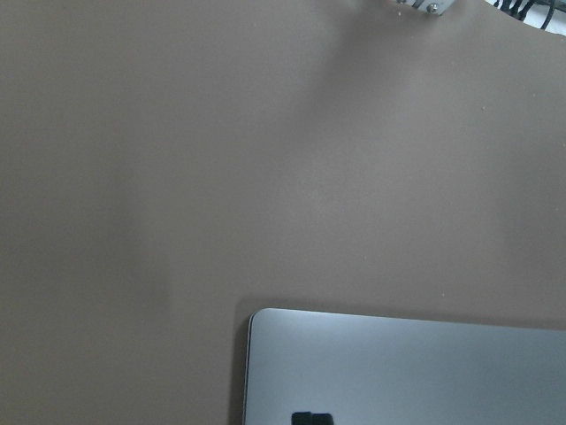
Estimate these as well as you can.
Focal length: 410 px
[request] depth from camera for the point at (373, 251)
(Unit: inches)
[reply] 11.8
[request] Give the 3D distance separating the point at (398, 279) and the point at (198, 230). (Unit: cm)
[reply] 14.8
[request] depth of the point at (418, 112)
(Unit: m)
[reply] 0.354
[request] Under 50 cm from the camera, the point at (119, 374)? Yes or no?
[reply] yes
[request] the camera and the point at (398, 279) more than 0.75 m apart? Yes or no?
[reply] no
